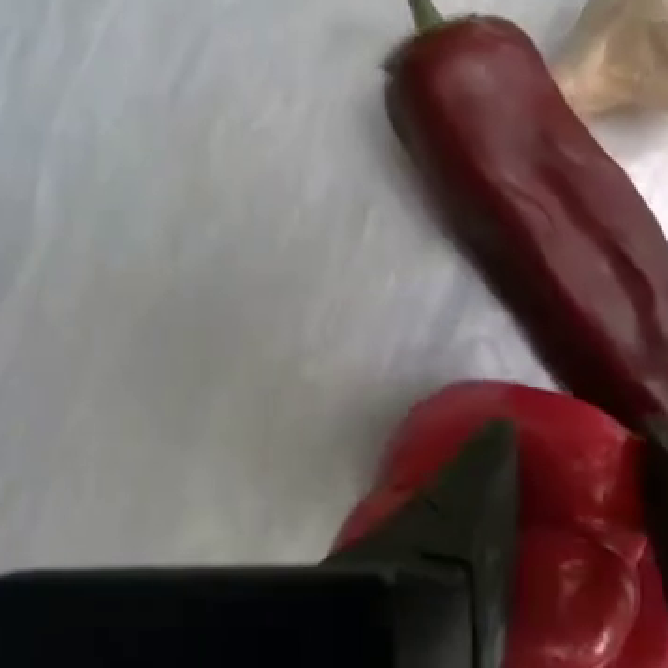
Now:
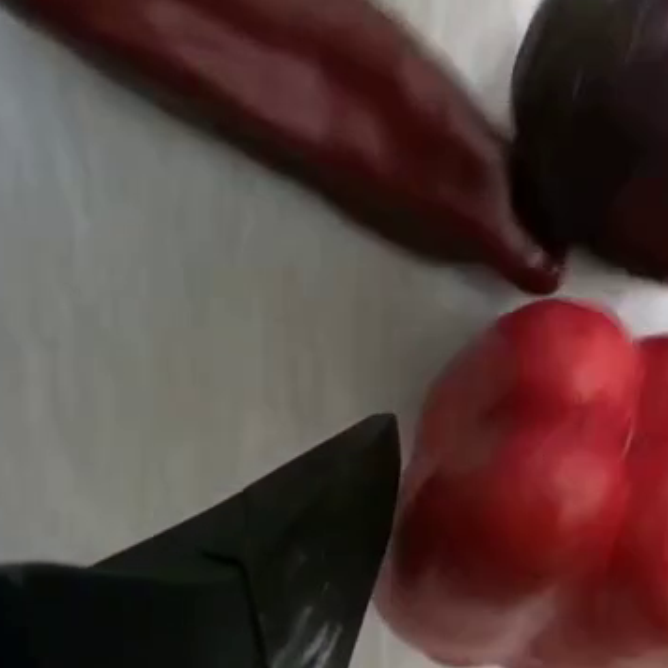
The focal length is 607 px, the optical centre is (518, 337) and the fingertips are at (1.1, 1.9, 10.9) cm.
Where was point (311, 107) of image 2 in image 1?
[594, 287]
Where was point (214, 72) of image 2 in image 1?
[535, 228]
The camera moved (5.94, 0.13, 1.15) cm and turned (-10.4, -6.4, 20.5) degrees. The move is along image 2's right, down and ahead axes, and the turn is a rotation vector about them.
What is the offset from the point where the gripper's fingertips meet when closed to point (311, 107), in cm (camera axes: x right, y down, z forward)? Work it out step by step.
Match in image 1: (594, 287)
Lens distortion: small
Without the rotation = (594, 287) rotated by (10.4, 6.4, -20.5) degrees = (623, 136)
Shift in x = 623 − 311 = 312 px
Pixels from centre = 623 − 518 = 105 px
Depth = (focal length × move right − pixels from centre × move ahead) / shift = (607 × 5.94 − 105 × 1.15) / 312 = (3605.58 − 120.75) / 312 = 3484.83 / 312 = 11.2 cm
Right of the camera = (x − centre x) × depth / focal length = (311 − 518) × 11.2 / 607 = -3.8 cm
Down from the camera = (y − centre y) × depth / focal length = (107 − 337) × 11.2 / 607 = -4.2 cm
Offset = (right, down, depth) − fingertips = (-3.8, -4.2, 11.2) − (1.1, 1.9, 10.9) = (-4.9, -6.1, 0.3) cm
If I closed now, would that point be between the fingertips? no
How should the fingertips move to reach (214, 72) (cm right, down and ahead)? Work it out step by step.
Match in image 1: (535, 228)
Lens distortion: small
Without the rotation = (535, 228) rotated by (10.4, 6.4, -20.5) degrees = (543, 99)
Shift in x = 543 − 214 = 329 px
Pixels from centre = 543 − 518 = 25 px
Depth = (focal length × move right − pixels from centre × move ahead) / shift = (607 × 5.94 − 25 × 1.15) / 329 = (3605.58 − 28.75) / 329 = 3576.83 / 329 = 10.9 cm
Right of the camera = (x − centre x) × depth / focal length = (214 − 518) × 10.9 / 607 = -5.5 cm
Down from the camera = (y − centre y) × depth / focal length = (72 − 337) × 10.9 / 607 = -4.8 cm
Offset = (right, down, depth) − fingertips = (-5.5, -4.8, 10.9) − (1.1, 1.9, 10.9) = (-6.6, -6.7, 0.0) cm
If I closed now, would that point be between the fingertips? no
